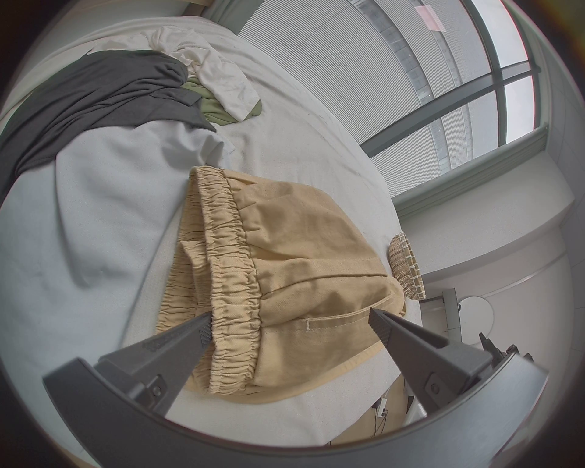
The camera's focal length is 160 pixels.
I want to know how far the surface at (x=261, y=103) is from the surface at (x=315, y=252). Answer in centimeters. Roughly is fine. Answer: 36
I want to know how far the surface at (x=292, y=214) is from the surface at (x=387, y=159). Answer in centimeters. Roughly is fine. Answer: 157
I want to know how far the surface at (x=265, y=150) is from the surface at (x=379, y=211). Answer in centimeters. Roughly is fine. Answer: 60
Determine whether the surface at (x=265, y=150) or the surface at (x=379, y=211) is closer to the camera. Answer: surface at (x=265, y=150)
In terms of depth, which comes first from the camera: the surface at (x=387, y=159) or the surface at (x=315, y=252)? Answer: surface at (x=315, y=252)
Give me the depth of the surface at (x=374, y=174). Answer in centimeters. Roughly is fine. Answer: 100
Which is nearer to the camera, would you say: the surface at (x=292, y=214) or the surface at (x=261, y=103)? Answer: surface at (x=292, y=214)
